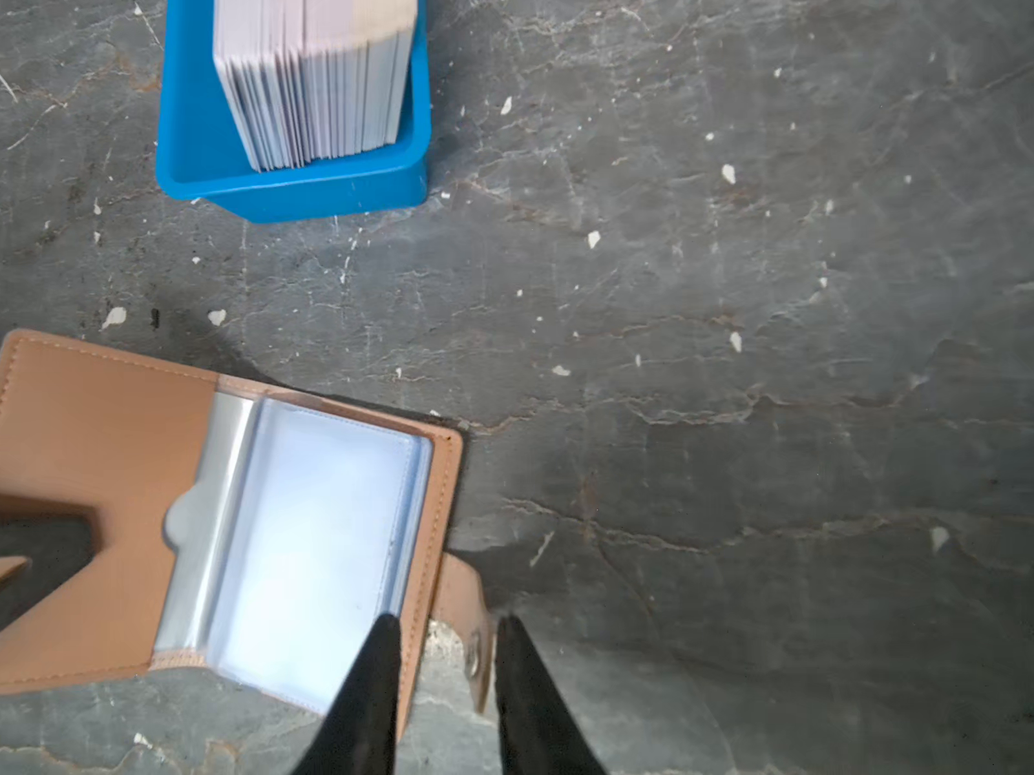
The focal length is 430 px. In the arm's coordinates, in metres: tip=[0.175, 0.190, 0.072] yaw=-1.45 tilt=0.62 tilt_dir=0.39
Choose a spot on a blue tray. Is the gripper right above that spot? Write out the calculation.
Blue tray: at (292, 187)
Spot straight below the gripper: (488, 563)
Error right in the image ≈ -0.065 m
Error up in the image ≈ 0.122 m
Image right, in the arm's axes = (cos(yaw), sin(yaw)) = (cos(-1.45), sin(-1.45)) = (0.121, -0.993)
Image up, in the arm's axes = (-sin(yaw), cos(yaw)) = (0.993, 0.121)
Move = error right × image right + error up × image up = -0.065 × (0.121, -0.993) + 0.122 × (0.993, 0.121) = (0.113, 0.079) m
Target = tip + move = (0.175, 0.190) + (0.113, 0.079) = (0.288, 0.269) m
Length of the move = √(0.113² + 0.079²) = 0.138 m
Lined up (within 0.02 m)? 0.138 ≥ 0.02, so no
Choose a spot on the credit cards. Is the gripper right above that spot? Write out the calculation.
Credit cards: at (319, 86)
Spot straight below the gripper: (488, 563)
Error right in the image ≈ -0.051 m
Error up in the image ≈ 0.149 m
Image right, in the arm's axes = (cos(yaw), sin(yaw)) = (cos(-1.45), sin(-1.45)) = (0.121, -0.993)
Image up, in the arm's axes = (-sin(yaw), cos(yaw)) = (0.993, 0.121)
Move = error right × image right + error up × image up = -0.051 × (0.121, -0.993) + 0.149 × (0.993, 0.121) = (0.142, 0.069) m
Target = tip + move = (0.175, 0.190) + (0.142, 0.069) = (0.317, 0.259) m
Length of the move = √(0.142² + 0.069²) = 0.158 m
Lined up (within 0.02 m)? 0.158 ≥ 0.02, so no
